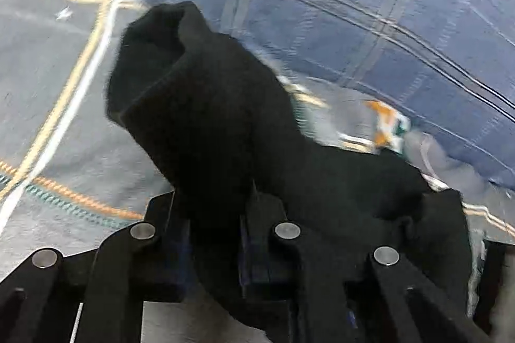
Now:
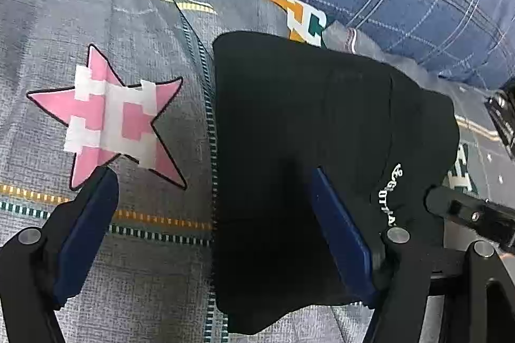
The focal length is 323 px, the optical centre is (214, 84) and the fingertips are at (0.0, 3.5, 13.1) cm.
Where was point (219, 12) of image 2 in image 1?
[328, 108]
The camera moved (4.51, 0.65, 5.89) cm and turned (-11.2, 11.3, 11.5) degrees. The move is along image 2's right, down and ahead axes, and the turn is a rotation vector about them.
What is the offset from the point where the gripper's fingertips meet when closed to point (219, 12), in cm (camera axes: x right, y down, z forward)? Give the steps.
In image 1: (328, 108)
Lens distortion: too large to triangulate
Depth ≈ 28.2 cm
Right of the camera = (x − centre x) × depth ÷ focal length = (219 − 214) × 28.2 ÷ 323 = 0.4 cm
Down from the camera = (y − centre y) × depth ÷ focal length = (12 − 84) × 28.2 ÷ 323 = -6.3 cm
Offset = (right, down, depth) − fingertips = (0.4, -6.3, 28.2) − (0.0, 3.5, 13.1) = (0.4, -9.8, 15.1) cm
Between the fingers? no
